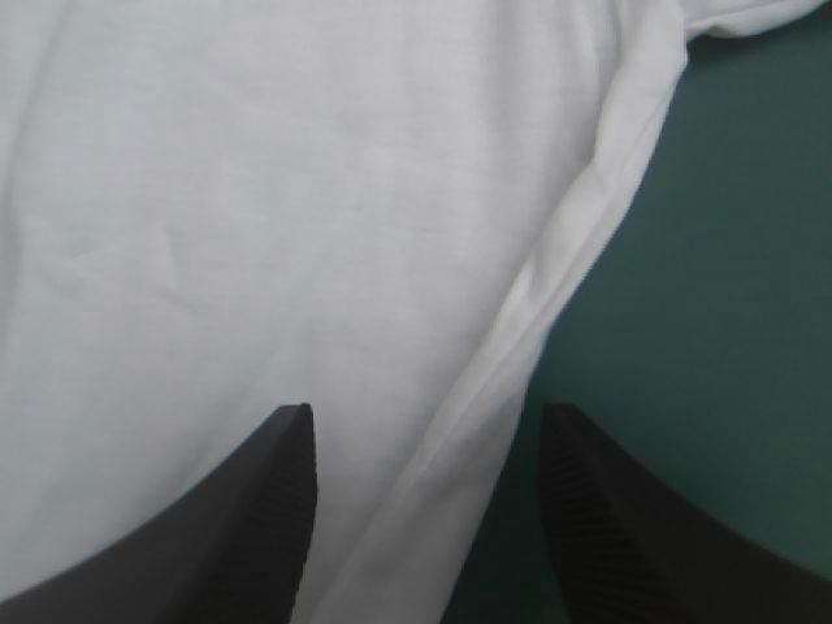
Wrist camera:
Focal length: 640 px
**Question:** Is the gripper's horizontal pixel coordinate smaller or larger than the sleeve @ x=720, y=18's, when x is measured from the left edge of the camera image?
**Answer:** Smaller

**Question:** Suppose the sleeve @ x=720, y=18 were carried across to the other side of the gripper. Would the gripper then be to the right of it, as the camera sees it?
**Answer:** Yes

